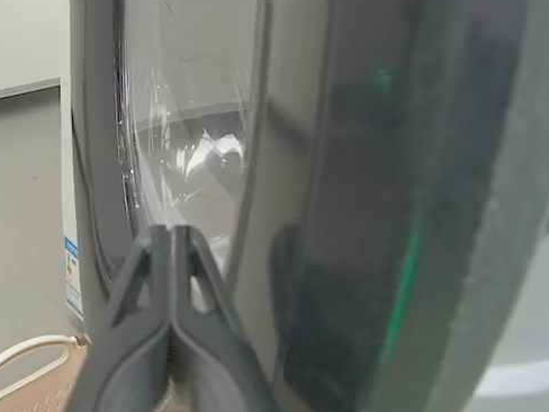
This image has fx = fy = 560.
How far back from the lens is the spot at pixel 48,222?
About 85.5 cm
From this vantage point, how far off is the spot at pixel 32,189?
About 93.0 cm
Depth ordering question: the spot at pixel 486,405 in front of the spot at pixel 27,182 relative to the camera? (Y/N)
Y
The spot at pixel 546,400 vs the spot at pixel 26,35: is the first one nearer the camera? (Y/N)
Y
